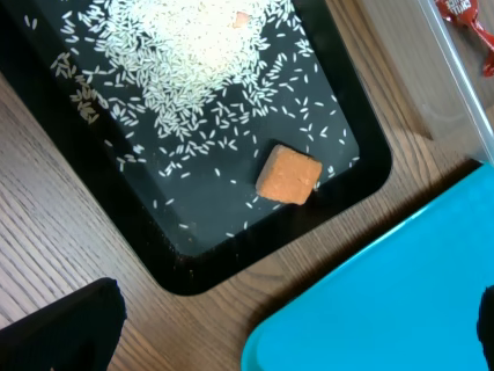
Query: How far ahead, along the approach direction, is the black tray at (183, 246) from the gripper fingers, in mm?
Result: Approx. 162 mm.
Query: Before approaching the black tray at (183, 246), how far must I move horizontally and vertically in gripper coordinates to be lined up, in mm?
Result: Left by 91 mm; down by 111 mm.
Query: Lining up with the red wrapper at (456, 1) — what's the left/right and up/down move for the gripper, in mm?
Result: Right by 114 mm; up by 59 mm.
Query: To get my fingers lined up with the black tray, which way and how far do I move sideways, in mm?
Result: Left by 91 mm.
